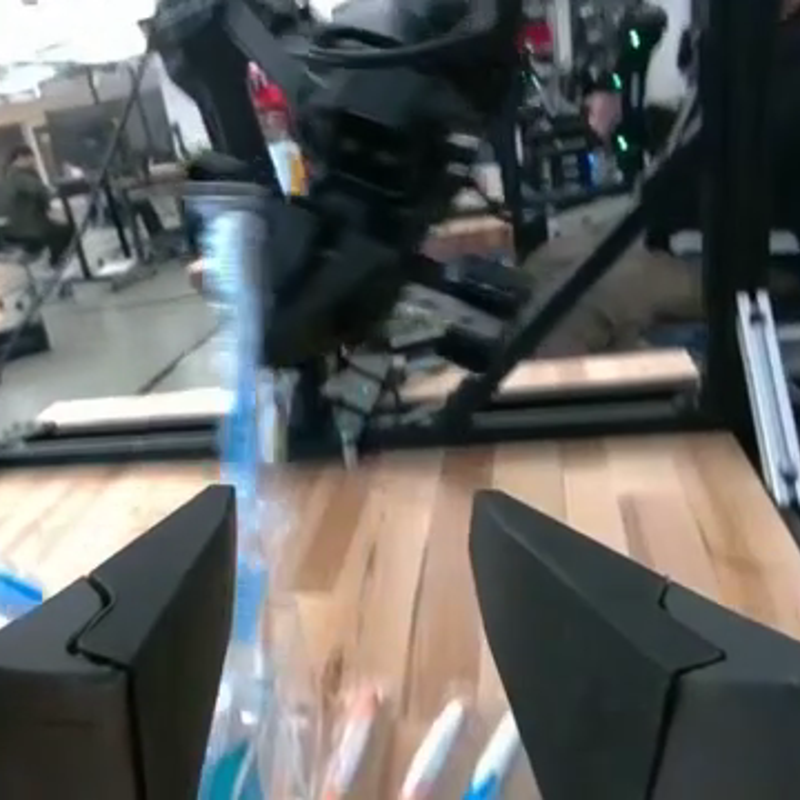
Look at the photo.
Query: In which direction and by how much should the end effector translate sideways to align with the toothbrush located at (496, 763)? In centimetres, please. Return JSON. Count left as positive.
Result: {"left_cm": -8.5}
Query: What is the distance between the camera and the toothbrush located at (496, 763)? In centimetres, please. Return JSON.
Result: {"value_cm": 34.0}
Query: Give the vertical distance between the gripper's pointing direction and the toothbrush located at (496, 763) in the hand-mounted camera view. In centimetres, please. Return JSON. Use signs: + is down.
Result: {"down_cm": 22.1}
